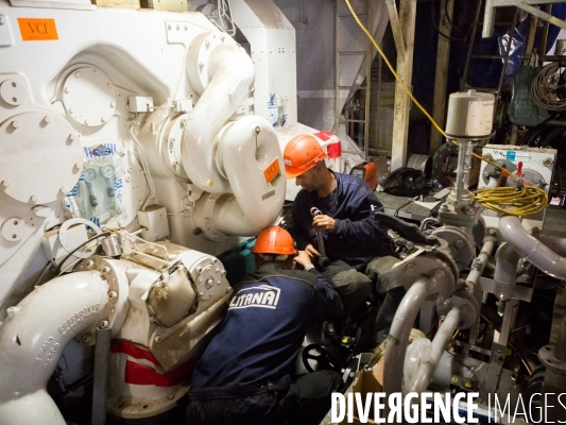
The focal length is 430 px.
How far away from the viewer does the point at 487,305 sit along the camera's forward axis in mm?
2936

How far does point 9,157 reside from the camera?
2083 mm

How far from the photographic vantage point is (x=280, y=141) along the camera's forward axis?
347cm

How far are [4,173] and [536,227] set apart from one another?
2.89 m

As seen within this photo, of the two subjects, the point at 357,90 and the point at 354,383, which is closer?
the point at 354,383

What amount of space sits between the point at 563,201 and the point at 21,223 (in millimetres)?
5926

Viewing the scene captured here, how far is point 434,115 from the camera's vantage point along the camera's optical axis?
616 cm

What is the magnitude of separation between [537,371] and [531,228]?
892 mm

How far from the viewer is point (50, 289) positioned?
2.09 m

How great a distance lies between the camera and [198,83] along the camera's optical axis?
2.96 metres

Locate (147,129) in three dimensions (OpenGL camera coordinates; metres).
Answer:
(-0.90, 0.55, -2.85)

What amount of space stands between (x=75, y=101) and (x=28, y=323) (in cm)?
123

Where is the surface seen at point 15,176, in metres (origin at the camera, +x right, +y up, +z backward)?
(-1.31, 0.17, -2.12)

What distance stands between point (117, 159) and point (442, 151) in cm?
383

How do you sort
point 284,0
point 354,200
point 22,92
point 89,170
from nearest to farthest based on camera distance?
point 22,92, point 89,170, point 354,200, point 284,0

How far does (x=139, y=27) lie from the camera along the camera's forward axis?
2.59 meters

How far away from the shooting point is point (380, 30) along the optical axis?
549cm

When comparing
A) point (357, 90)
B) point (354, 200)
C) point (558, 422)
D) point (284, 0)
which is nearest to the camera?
point (558, 422)

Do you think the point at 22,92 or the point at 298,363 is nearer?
the point at 22,92

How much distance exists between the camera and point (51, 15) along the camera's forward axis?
7.15 ft

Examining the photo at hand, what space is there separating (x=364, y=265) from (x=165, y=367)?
5.44ft

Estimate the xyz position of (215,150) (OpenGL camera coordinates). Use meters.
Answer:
(-0.42, 0.39, -2.69)

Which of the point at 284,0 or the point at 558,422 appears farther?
the point at 284,0
